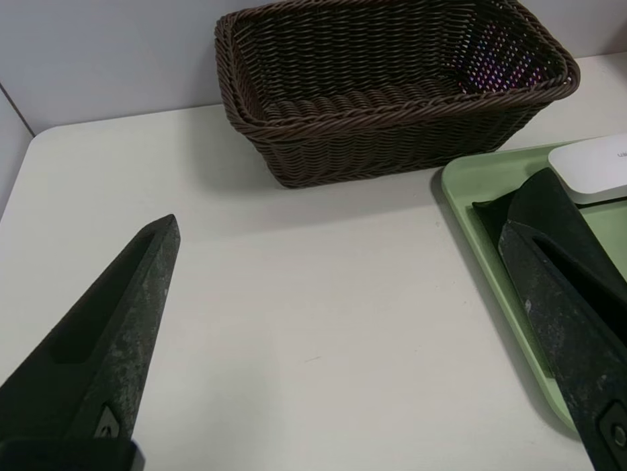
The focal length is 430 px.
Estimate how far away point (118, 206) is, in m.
0.425
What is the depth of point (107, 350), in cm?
7.3
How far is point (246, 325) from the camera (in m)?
0.336
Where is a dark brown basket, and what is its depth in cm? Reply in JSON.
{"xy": [375, 88], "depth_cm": 50.4}
